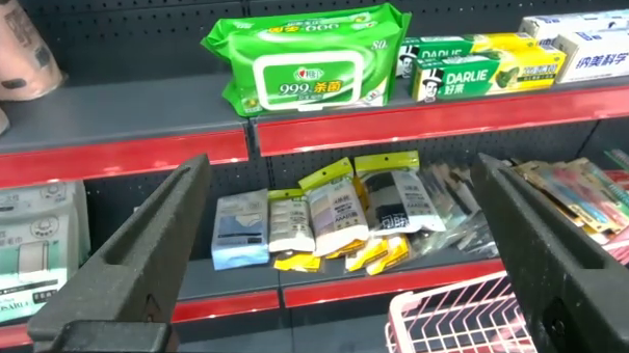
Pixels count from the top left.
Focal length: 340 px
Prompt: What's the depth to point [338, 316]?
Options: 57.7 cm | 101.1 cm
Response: 101.1 cm

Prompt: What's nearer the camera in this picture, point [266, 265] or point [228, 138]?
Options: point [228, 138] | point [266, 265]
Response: point [228, 138]

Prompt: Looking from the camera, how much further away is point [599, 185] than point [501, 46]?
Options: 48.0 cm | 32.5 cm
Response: 48.0 cm

